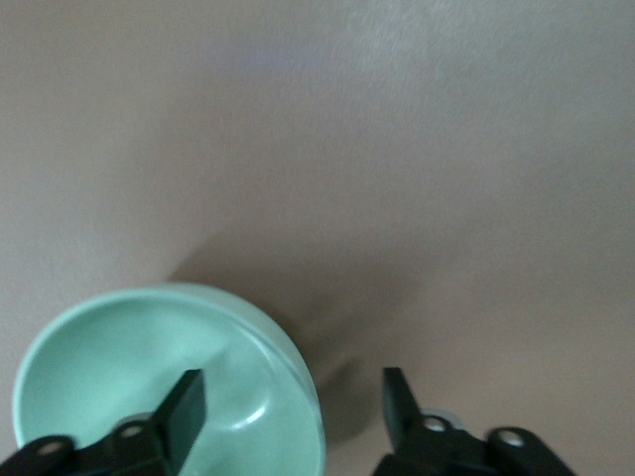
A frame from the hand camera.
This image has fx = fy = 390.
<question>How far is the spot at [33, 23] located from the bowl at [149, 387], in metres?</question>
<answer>0.18</answer>
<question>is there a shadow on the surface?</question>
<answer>yes, there's a dark shadow on the surface.</answer>
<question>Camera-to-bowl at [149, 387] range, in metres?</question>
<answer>0.19</answer>
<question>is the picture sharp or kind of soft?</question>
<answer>a bit soft and grainy</answer>
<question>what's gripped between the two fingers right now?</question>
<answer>nothing, the gripper is open</answer>
